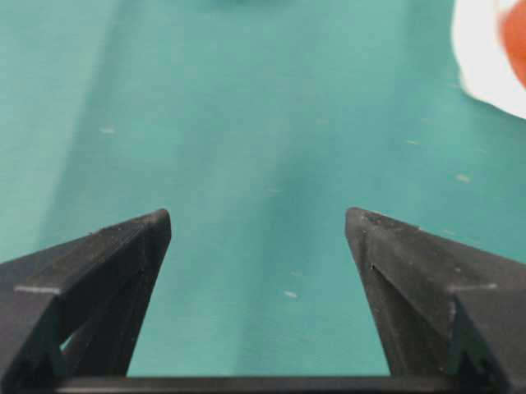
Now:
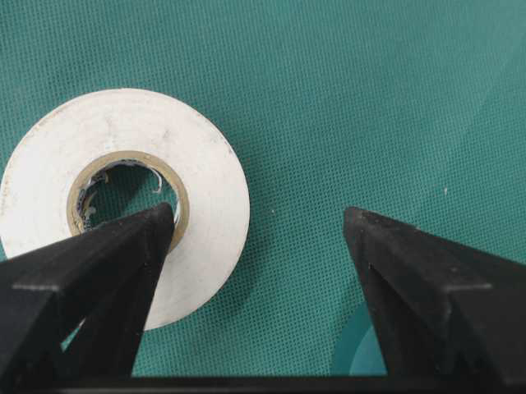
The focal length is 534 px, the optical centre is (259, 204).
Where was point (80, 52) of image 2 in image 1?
out of view
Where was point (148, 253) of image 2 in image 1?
on the gripper
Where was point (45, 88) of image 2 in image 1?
out of view
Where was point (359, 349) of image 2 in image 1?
out of view
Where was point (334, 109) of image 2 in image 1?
out of view
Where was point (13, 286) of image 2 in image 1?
on the gripper
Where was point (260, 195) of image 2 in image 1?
out of view
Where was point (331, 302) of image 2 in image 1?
out of view
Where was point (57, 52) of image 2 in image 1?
out of view
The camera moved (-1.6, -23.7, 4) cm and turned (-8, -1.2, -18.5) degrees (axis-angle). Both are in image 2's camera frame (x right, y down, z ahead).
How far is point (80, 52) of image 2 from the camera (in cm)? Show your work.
Same point in image 1: out of view, so can't triangulate
Depth ≈ 17.8 cm
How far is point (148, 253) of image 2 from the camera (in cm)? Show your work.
Same point in image 1: it moves with the camera, so can't triangulate
Depth ≈ 13.2 cm
